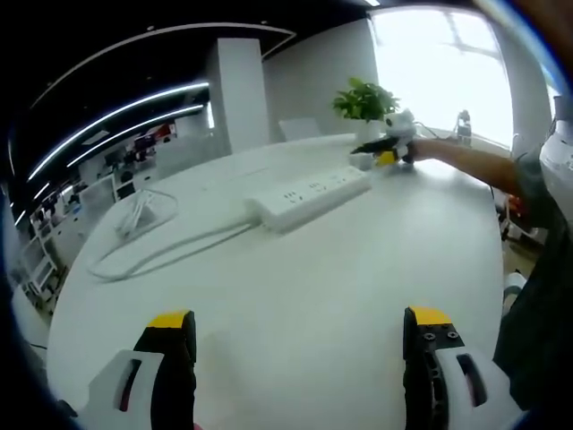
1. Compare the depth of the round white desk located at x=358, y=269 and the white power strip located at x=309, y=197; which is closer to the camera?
The round white desk, it seems.
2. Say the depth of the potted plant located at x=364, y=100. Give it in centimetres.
Somewhere near 76.4 centimetres.
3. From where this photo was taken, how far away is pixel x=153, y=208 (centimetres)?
Roughly 32.6 centimetres.
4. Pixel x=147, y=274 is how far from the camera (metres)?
Maybe 0.175 metres.
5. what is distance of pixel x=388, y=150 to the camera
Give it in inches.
That's 15.3 inches.
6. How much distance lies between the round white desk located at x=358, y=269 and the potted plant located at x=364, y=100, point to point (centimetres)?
That's roughly 93.9 centimetres.
